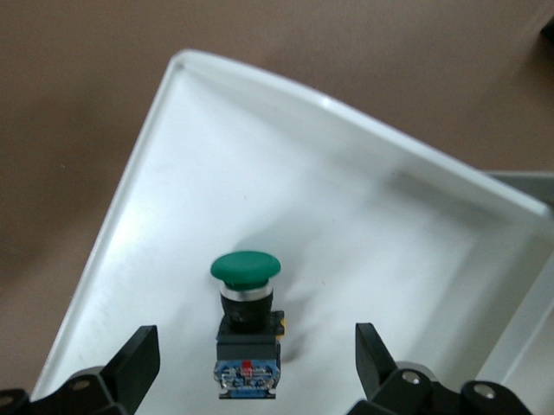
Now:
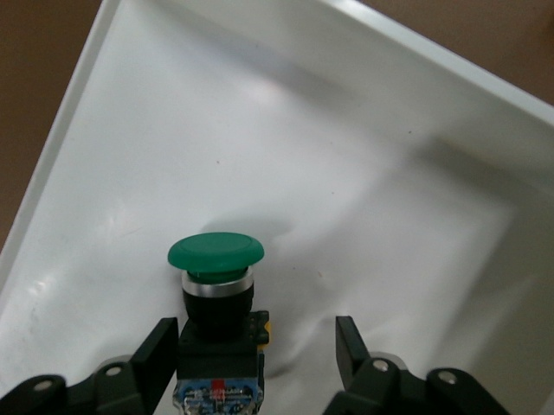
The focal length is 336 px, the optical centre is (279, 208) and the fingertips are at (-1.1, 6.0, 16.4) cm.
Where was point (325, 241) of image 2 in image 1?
[331, 254]
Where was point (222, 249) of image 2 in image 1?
[250, 264]
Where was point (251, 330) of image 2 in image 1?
[271, 325]
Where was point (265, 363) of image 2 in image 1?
[281, 350]
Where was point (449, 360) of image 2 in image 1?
[433, 341]
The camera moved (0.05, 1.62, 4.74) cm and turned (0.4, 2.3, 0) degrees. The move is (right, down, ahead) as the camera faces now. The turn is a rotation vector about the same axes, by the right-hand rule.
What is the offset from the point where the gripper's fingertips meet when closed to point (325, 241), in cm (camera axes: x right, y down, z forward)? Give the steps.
In image 1: (331, 254)
Lens distortion: small
Without the rotation = (331, 254) rotated by (-0.4, -2.3, 0) degrees = (317, 256)
Disparity in y = 256 − 241 = 15 px
Pixels from centre = 256 − 208 = 48 px
Depth = (focal length × move down − pixels from centre × move ahead) / disparity = (336 × 1.62 − 48 × 4.74) / 15 = (544.32 − 227.52) / 15 = 316.8 / 15 = 21.1 cm
Right of the camera = (x − centre x) × depth / focal length = (325 − 279) × 21.1 / 336 = 2.9 cm
Down from the camera = (y − centre y) × depth / focal length = (241 − 208) × 21.1 / 336 = 2.1 cm
From the fingertips = (right, down, depth) − fingertips = (2.9, 2.1, 21.1) − (-1.1, 6.0, 16.4) = (4.0, -3.9, 4.7) cm
Is that point where the fingertips would close? no
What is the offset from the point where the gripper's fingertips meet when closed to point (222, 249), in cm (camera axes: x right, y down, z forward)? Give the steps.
In image 1: (250, 264)
Lens distortion: small
Without the rotation = (250, 264) rotated by (-0.4, -2.3, 0) degrees = (236, 267)
Disparity in y = 267 − 249 = 18 px
Pixels from centre = 267 − 208 = 59 px
Depth = (focal length × move down − pixels from centre × move ahead) / disparity = (336 × 1.62 − 59 × 4.74) / 18 = (544.32 − 279.66) / 18 = 264.66 / 18 = 14.7 cm
Right of the camera = (x − centre x) × depth / focal length = (222 − 279) × 14.7 / 336 = -2.5 cm
Down from the camera = (y − centre y) × depth / focal length = (249 − 208) × 14.7 / 336 = 1.8 cm
From the fingertips = (right, down, depth) − fingertips = (-2.5, 1.8, 14.7) − (-1.1, 6.0, 16.4) = (-1.4, -4.2, -1.7) cm
Is that point where the fingertips would close? no
